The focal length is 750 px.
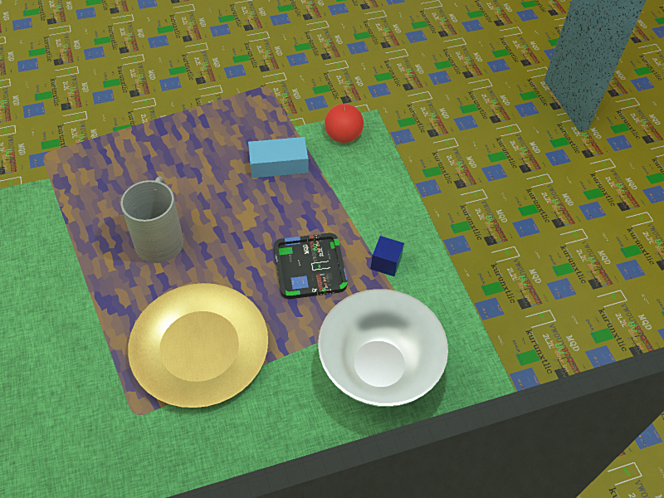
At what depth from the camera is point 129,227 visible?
1.14 meters

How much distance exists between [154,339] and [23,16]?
191.0 centimetres

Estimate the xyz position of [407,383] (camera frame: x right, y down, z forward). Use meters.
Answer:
(0.109, 0.196, 1.084)

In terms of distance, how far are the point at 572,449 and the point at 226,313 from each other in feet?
1.85

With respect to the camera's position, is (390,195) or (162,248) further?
(390,195)

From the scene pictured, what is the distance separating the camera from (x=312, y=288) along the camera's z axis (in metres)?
1.18

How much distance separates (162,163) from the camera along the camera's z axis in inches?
51.91

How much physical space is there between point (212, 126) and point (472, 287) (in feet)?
3.04

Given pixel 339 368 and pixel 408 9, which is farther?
pixel 408 9

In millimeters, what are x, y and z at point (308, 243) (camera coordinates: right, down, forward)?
(-39, -9, 1226)

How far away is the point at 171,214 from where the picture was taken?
1.13 meters

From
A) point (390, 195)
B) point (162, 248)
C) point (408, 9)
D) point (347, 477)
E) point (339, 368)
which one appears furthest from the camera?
point (408, 9)

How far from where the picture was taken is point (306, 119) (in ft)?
7.66

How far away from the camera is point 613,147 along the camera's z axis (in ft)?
7.57

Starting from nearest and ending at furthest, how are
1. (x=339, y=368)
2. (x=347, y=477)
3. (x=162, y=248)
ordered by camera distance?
(x=347, y=477) → (x=339, y=368) → (x=162, y=248)

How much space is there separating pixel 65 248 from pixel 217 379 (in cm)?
35.1

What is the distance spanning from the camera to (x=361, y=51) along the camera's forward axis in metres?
2.52

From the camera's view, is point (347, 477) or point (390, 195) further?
point (390, 195)

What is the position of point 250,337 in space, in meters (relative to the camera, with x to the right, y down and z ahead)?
(-0.122, 0.132, 1.116)

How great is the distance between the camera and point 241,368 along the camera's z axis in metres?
1.09

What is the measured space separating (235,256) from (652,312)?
50.03 inches

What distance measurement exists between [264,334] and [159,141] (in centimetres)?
44.8

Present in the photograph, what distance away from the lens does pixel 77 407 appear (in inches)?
41.57
